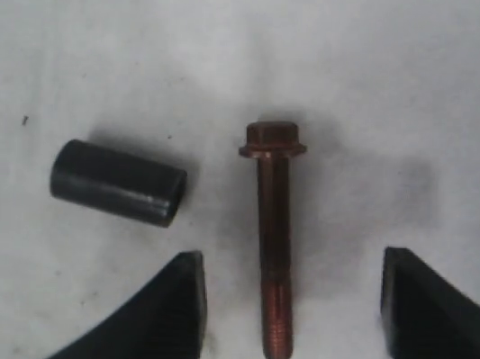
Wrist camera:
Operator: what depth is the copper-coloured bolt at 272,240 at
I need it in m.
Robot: Its depth is about 0.132 meters.
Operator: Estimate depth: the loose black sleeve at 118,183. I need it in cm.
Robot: Roughly 12.6 centimeters.
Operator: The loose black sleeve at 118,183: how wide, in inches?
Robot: 0.7 inches or so.
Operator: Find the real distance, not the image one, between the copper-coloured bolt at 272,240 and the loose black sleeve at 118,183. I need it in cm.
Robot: Looks like 4.7 centimeters.
